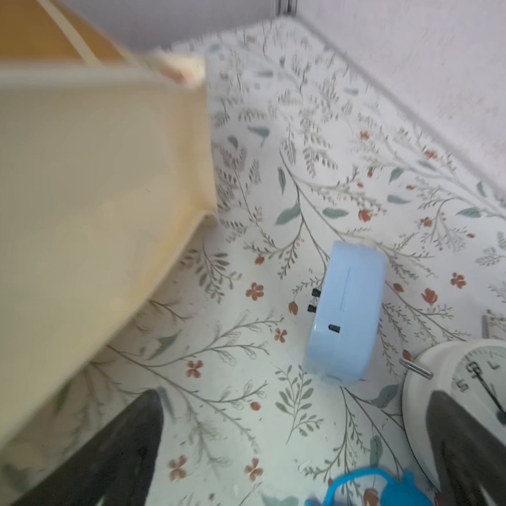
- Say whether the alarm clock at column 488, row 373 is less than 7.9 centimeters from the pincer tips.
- No
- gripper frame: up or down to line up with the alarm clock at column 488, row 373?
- Down
